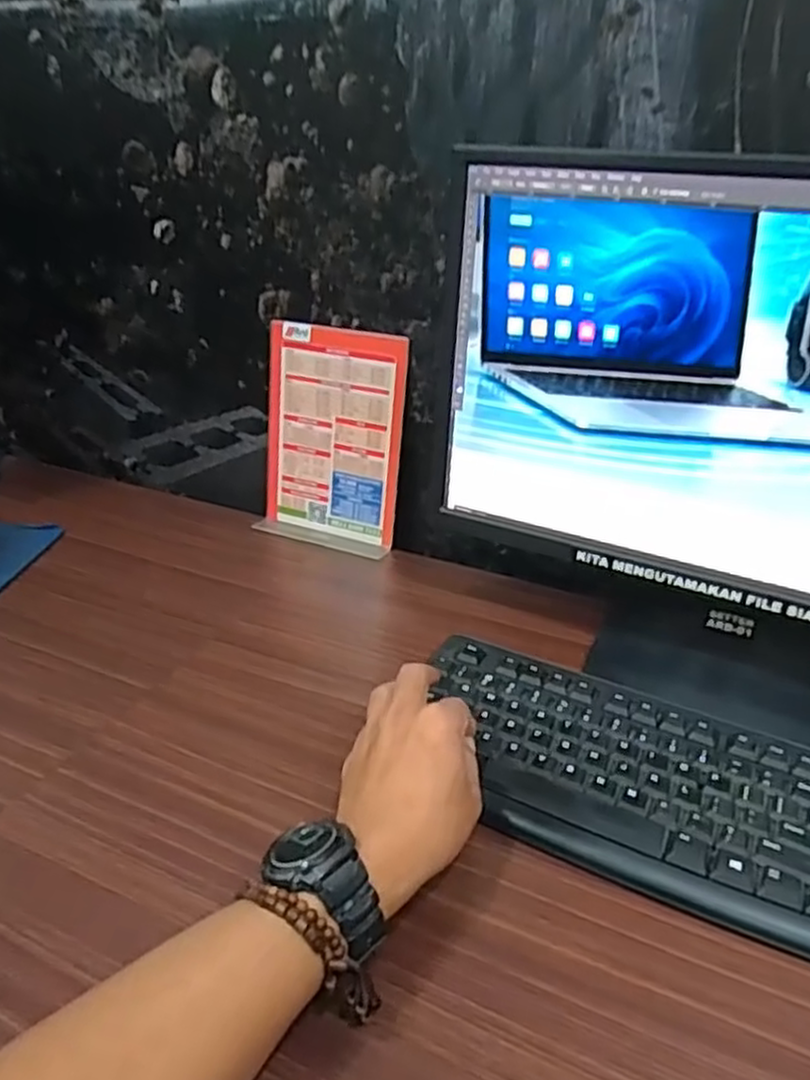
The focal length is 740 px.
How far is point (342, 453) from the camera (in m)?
0.713
